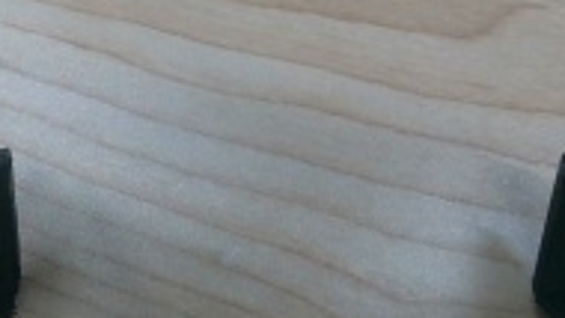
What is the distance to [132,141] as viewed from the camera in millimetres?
111

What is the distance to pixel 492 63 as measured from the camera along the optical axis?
0.126m

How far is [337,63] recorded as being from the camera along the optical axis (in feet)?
0.402

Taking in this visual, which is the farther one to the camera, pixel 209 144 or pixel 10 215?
pixel 209 144

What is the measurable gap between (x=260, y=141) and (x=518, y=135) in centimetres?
4.6

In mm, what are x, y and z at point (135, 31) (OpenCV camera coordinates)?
(-28, -25, 122)

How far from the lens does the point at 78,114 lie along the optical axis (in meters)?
0.113

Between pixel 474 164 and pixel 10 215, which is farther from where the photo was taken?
pixel 474 164

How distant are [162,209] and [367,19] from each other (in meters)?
0.055

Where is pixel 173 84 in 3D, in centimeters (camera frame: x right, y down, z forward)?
(-2.0, -1.4, 11.7)

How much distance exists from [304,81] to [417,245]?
36 mm

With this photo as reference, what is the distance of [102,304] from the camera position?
0.098 metres

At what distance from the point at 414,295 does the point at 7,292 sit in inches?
2.43

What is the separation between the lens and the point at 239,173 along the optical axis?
110 mm

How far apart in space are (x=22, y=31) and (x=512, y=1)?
9.7cm

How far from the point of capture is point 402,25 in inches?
5.04

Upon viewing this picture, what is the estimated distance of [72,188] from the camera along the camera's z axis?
0.347 feet

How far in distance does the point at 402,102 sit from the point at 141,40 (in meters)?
0.050

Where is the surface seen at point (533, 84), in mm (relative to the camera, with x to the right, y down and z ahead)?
(46, -14, 124)

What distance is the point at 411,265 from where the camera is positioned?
106mm
